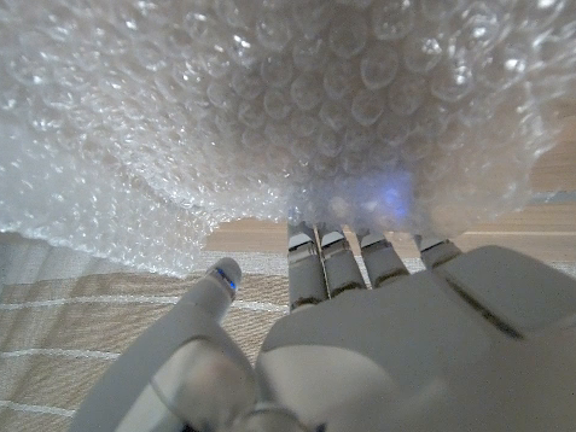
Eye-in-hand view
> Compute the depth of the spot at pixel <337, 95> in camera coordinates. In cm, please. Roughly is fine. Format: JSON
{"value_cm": 8}
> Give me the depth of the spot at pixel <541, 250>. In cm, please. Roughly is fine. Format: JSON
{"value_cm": 23}
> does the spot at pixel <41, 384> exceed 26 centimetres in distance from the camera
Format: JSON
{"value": true}
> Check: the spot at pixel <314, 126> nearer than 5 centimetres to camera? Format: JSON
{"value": false}
